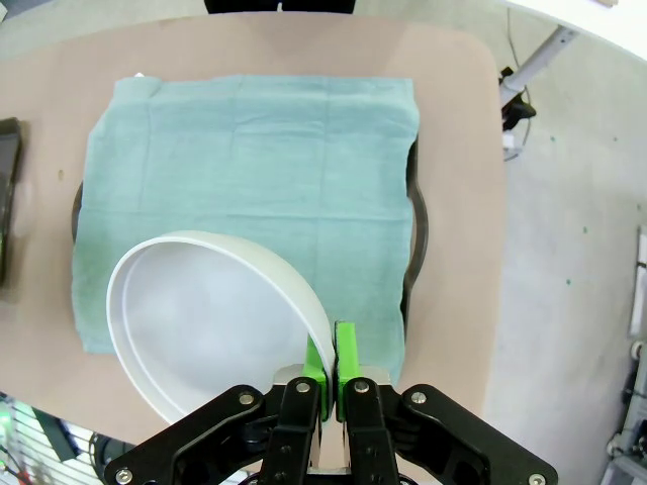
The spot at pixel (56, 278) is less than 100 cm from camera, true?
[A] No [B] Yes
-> [B]
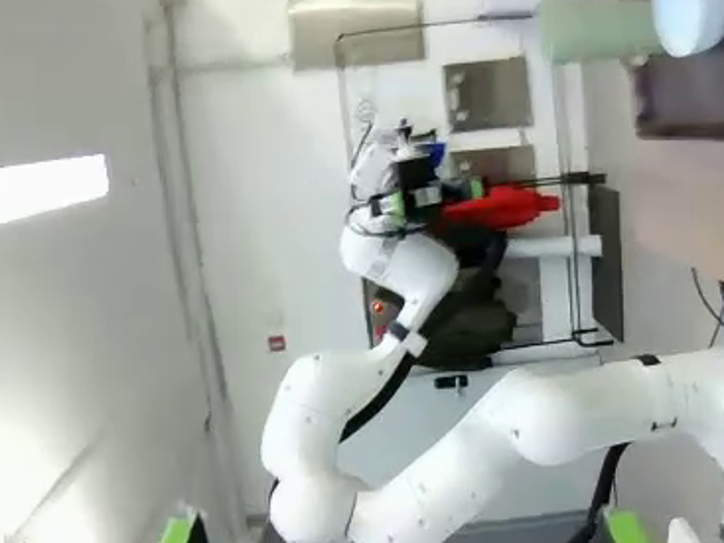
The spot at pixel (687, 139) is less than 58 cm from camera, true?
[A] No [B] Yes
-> [A]
